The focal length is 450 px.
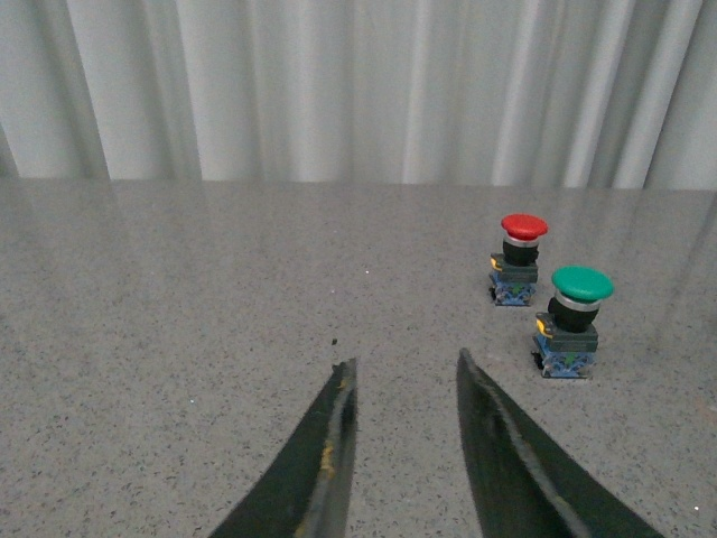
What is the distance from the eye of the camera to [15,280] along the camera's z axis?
0.44m

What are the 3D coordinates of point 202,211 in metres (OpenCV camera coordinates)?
(-0.210, -0.087, 0.601)

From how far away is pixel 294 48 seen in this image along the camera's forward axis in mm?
625

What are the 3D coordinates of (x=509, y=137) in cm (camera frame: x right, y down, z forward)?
(22.7, -20.8, 67.1)

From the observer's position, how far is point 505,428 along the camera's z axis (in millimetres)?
75

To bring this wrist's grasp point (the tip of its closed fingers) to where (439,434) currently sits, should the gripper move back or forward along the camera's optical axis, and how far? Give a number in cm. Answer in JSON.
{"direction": "forward", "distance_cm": 17.4}

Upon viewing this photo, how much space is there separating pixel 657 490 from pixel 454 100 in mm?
568

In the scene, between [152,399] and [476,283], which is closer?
[152,399]

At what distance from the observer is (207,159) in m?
0.70

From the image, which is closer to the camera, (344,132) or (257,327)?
(257,327)

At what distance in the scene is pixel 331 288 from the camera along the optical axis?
42.8 cm

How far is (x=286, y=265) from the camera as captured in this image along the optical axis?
1.539 ft

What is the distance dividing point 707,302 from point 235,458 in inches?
17.00

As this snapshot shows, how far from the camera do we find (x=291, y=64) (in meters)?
0.64

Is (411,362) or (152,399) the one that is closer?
(152,399)

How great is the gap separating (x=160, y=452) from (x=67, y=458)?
0.05m

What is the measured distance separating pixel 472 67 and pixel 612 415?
1.744 feet

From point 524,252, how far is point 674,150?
1.643ft

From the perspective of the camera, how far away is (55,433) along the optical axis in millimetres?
275

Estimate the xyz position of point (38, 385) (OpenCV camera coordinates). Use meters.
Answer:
(-0.225, 0.077, 0.312)

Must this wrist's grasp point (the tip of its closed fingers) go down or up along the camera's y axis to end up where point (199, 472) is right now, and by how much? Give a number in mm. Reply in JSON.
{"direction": "down", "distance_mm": 90}

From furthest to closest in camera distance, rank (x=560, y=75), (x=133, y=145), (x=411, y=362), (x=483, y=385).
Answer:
(x=133, y=145)
(x=560, y=75)
(x=411, y=362)
(x=483, y=385)

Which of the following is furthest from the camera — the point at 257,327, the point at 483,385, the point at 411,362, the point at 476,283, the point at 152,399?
the point at 476,283

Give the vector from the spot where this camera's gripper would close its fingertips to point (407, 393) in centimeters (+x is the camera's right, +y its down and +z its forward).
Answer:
(2.5, 6.0, 20.5)

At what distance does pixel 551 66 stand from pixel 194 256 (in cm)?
55.8

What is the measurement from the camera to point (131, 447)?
26.6 centimetres

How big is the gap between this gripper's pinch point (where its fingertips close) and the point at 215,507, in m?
0.19
